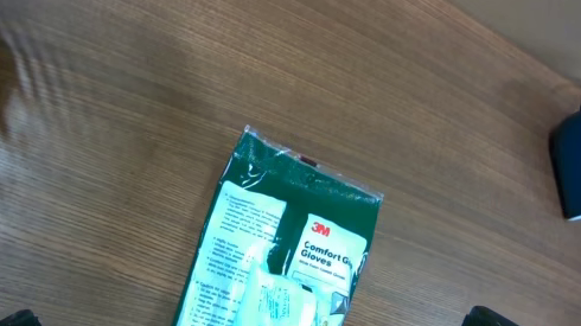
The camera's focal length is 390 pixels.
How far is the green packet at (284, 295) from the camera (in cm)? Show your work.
Real size ~ 12.5 cm
Opposite edges: (193, 265), (344, 315)
Apparent size = sqrt((344 - 193)**2 + (315 - 265)**2) = 159 px
Depth = focal length * real size / apparent size = 390 * 12.5 / 159 = 30.7 cm
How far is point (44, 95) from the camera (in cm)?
27.1
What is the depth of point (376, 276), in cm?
33.7
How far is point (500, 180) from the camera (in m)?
0.41
